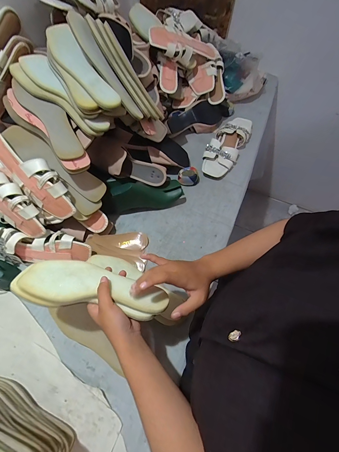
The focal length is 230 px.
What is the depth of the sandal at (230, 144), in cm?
78.9
